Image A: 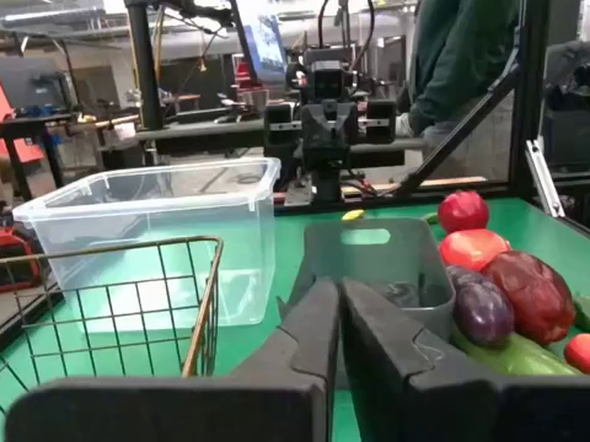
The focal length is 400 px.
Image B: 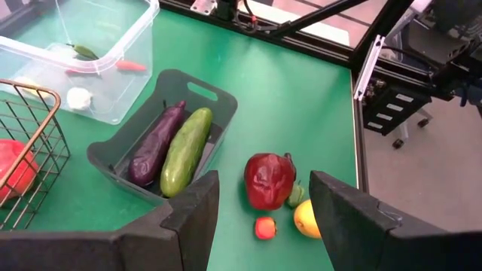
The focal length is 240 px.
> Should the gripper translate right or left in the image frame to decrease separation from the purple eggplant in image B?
left
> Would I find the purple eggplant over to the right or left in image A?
right
